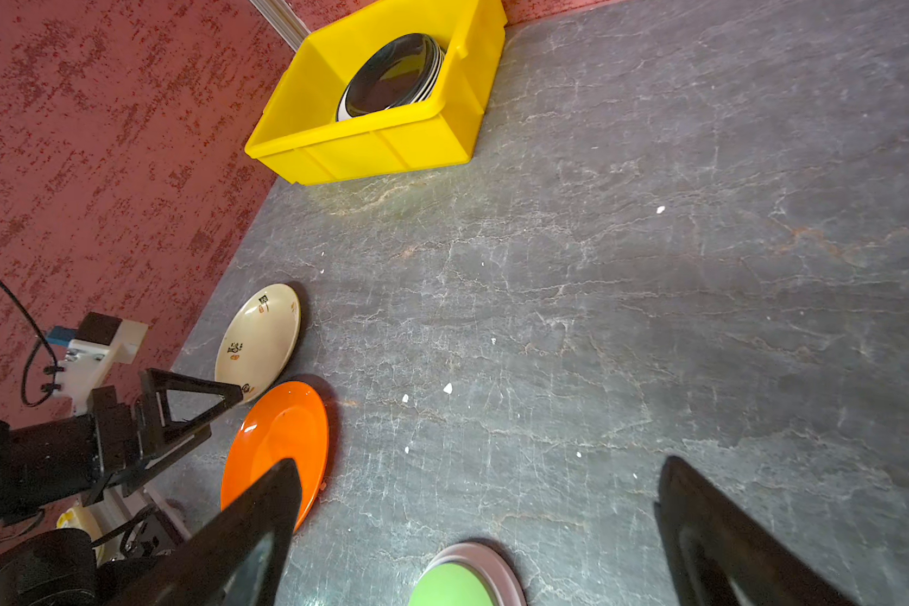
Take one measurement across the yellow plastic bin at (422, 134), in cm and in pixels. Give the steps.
Actual size ≈ 39.1 cm
Opposite edges: (256, 159), (503, 43)
Size in the image = sqrt((503 - 256)^2 + (159 - 43)^2) = 273 px
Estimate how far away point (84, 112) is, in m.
0.511
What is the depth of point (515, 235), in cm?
37.8
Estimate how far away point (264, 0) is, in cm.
66.6
